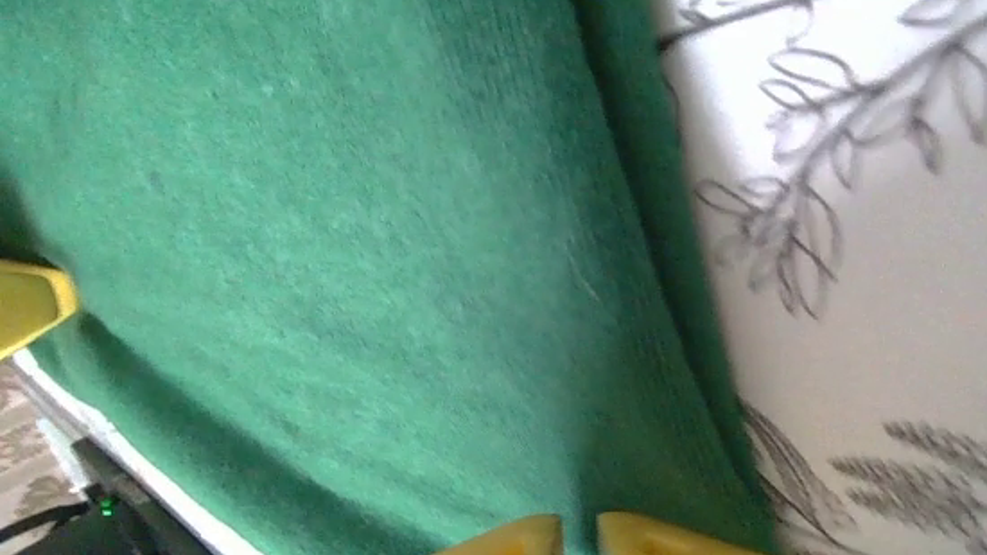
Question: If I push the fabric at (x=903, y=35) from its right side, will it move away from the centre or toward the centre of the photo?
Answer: toward the centre

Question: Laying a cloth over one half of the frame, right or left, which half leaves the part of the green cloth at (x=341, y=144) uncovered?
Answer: right

